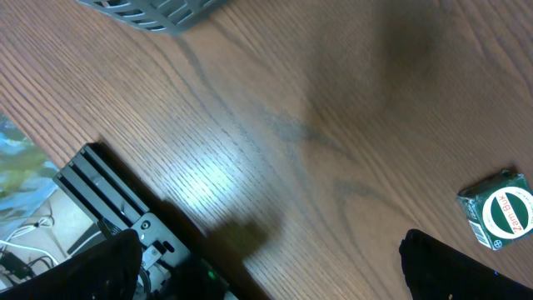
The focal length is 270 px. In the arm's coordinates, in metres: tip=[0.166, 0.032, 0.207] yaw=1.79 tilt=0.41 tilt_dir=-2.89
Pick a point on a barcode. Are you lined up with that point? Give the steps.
Barcode: at (476, 227)
Going straight down, the gripper lands at: (270, 169)
Offset right in the image ≈ 0.231 m
Offset up in the image ≈ -0.060 m
Image right, in the arm's axes = (cos(yaw), sin(yaw)) = (cos(1.79), sin(1.79)) = (-0.217, 0.976)
Image up, in the arm's axes = (-sin(yaw), cos(yaw)) = (-0.976, -0.217)
Move = offset right × image right + offset up × image up = 0.231 × (-0.217, 0.976) + (-0.060) × (-0.976, -0.217) = (0.008, 0.238) m
Target = tip + move = (0.166, 0.032) + (0.008, 0.238) = (0.174, 0.270) m
Distance to move = √(0.008² + 0.238²) = 0.238 m
Lined up (within 0.02 m)? 0.238 ≥ 0.02, so no
